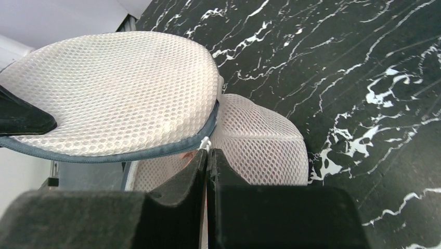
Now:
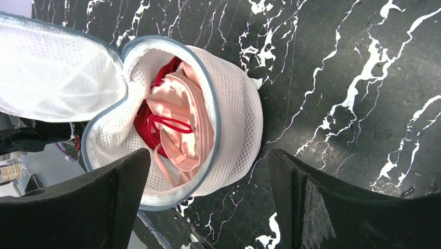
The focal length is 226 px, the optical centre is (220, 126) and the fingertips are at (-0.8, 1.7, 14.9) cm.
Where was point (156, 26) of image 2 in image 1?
[258, 60]
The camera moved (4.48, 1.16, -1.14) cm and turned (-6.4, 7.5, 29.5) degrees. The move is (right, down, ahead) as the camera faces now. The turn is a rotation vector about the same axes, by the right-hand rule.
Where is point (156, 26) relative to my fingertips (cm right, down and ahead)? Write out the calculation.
In image 1: (258, 60)
Lens distortion: small
With the camera's turn undone = (258, 60) rotated by (6.4, -7.5, -29.5) degrees = (185, 30)
Shift in x = 185 - 156 = 29 px
Pixels from centre = 185 - 220 = -35 px
Depth = (focal length * move right - pixels from centre * move ahead) / shift = (226 * 4.48 - (-35) * (-1.14)) / 29 = (1012.48 - 39.9) / 29 = 972.58 / 29 = 33.5 cm
Right of the camera ~ -9.6 cm
Down from the camera ~ -14.9 cm
Offset = (right, down, depth) - fingertips = (-9.6, -14.9, 33.5) - (-0.8, 1.7, 14.9) = (-8.8, -16.6, 18.6) cm
Between the fingers? no
